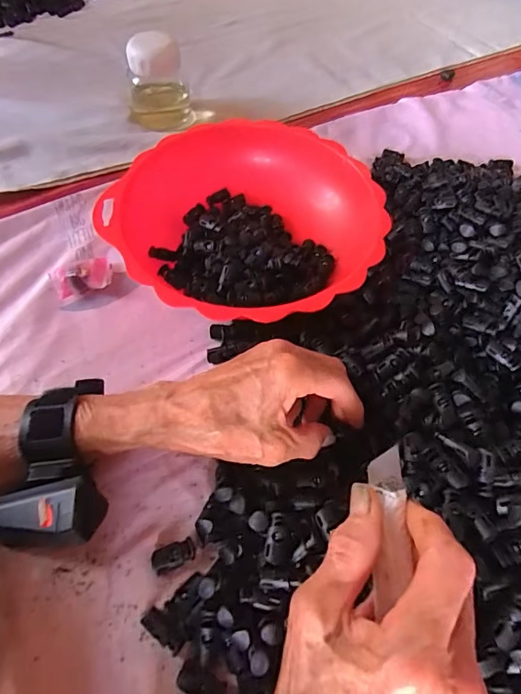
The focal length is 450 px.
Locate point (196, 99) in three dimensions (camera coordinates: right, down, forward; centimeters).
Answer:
(-9.1, -35.5, 56.8)

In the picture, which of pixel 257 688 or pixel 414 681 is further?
pixel 257 688

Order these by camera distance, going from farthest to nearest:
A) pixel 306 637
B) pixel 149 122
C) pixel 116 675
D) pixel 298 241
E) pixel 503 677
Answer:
pixel 149 122 → pixel 298 241 → pixel 116 675 → pixel 503 677 → pixel 306 637

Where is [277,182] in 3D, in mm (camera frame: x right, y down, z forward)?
(17, -177, 442)

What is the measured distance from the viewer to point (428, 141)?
1.802 ft

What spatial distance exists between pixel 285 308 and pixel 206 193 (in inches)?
7.69

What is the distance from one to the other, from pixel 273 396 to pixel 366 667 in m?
0.131

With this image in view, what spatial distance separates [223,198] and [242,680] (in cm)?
38.6

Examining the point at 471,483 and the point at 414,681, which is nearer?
the point at 414,681

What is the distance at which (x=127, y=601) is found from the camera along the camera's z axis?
31.4 cm

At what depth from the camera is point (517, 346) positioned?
1.201ft

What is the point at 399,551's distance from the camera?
0.807 ft

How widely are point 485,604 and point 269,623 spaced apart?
0.117 m

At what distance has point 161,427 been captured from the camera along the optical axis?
0.291m

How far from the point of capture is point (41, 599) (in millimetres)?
311

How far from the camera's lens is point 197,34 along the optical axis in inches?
24.66

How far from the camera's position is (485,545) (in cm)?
28.4

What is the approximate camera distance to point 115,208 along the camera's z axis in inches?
14.86

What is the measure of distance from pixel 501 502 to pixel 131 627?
0.235m

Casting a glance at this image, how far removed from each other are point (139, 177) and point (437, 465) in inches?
13.25

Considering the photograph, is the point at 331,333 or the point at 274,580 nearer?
the point at 274,580

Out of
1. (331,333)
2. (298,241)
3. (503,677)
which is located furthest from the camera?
(298,241)

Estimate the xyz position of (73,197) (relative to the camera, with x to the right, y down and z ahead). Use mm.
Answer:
(-210, -172, 469)
